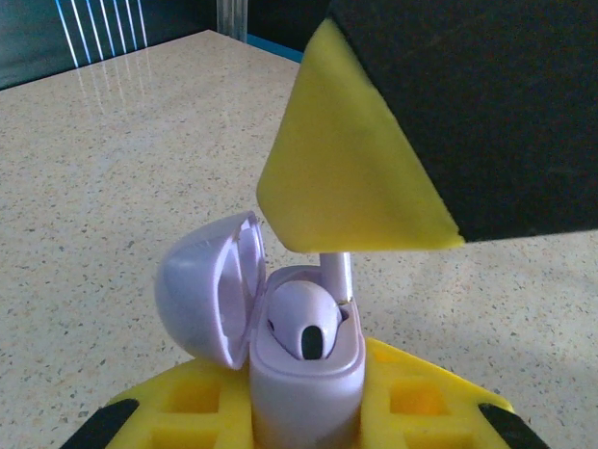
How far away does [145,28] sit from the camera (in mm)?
532

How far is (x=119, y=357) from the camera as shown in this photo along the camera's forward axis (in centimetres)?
21.9

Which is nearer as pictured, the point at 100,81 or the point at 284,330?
the point at 284,330

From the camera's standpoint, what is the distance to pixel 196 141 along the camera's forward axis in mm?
387

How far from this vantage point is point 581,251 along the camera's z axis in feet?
1.10

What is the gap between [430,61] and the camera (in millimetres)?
45

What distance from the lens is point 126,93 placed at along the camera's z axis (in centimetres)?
44.0

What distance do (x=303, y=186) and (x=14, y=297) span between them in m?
0.26

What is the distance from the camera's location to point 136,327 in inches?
9.22

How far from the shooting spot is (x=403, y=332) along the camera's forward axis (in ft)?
0.83

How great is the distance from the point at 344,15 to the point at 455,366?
246 millimetres

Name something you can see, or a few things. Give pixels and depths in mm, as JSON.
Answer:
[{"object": "open charging case", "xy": [306, 393], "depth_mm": 56}, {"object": "lid", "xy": [200, 292], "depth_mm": 57}]

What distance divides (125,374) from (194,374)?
17.4 cm

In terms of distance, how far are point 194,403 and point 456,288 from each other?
10.29 inches

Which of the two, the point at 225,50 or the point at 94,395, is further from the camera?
the point at 225,50

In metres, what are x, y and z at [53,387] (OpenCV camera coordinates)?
(-0.134, 0.089, 0.204)

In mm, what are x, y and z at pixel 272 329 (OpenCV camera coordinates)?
(-5, 18, 65)
